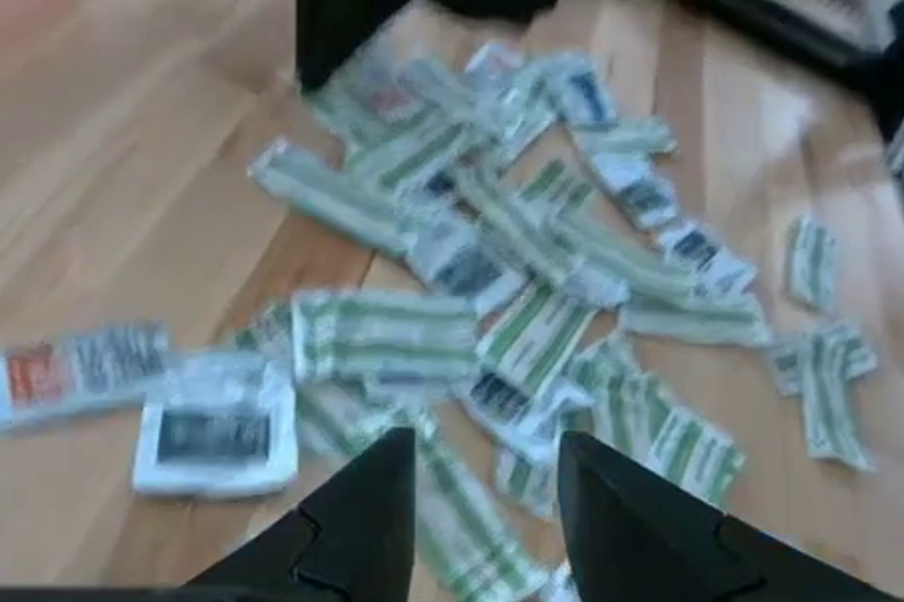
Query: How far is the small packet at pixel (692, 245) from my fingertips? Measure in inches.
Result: about 12.7in
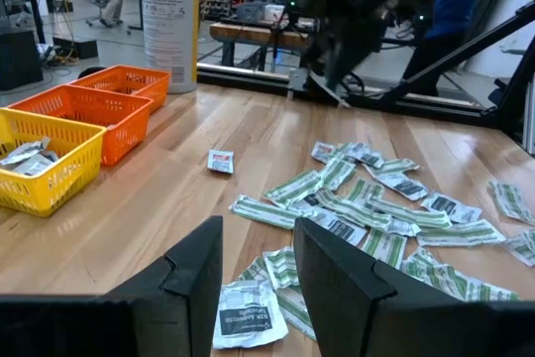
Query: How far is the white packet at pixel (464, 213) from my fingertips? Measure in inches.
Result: about 14.5in
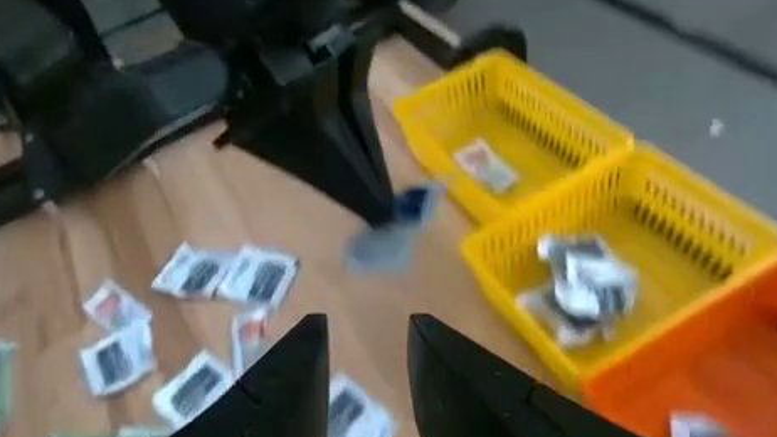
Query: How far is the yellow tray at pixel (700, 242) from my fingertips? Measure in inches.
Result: about 13.4in
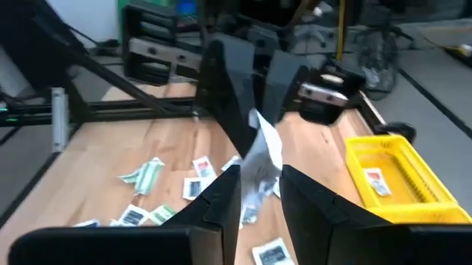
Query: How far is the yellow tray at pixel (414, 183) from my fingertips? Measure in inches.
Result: about 16.9in
